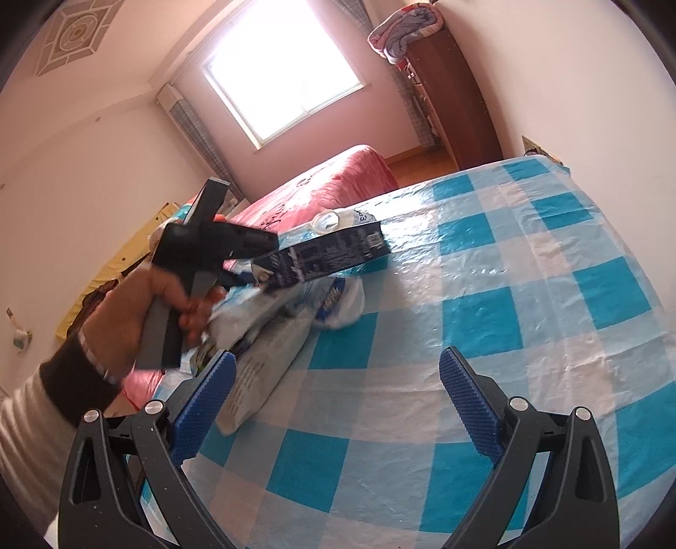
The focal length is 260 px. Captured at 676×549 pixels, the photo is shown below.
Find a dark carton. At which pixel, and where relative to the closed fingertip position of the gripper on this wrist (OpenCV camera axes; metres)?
(325, 258), offset (-0.015, -0.057, 0.121)

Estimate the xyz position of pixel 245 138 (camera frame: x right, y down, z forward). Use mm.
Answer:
(-1104, -1651, 2574)

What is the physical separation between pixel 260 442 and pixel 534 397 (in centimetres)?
20.1

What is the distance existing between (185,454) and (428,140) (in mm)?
2638

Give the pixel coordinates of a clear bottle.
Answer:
[342,220]

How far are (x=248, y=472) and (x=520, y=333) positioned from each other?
0.226m

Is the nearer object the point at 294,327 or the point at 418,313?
the point at 418,313

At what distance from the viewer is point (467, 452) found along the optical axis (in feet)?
0.350

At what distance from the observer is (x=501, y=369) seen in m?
0.131

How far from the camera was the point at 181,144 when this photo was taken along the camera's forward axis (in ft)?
8.409

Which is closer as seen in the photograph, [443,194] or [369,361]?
[369,361]

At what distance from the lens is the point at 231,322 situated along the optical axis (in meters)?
0.213

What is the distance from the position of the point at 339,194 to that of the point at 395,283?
34.18 inches

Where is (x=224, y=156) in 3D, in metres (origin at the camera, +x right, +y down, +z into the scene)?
(-1.440, -1.529, 2.752)

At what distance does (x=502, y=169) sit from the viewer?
285mm

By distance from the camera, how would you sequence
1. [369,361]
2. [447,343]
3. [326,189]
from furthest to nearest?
[326,189], [369,361], [447,343]

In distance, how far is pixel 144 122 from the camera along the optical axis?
2.066 meters

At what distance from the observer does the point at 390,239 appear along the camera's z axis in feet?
0.984

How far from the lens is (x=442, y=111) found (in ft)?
3.758

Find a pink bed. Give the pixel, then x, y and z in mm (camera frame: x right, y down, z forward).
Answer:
[338,178], at (-8, -463, 1124)
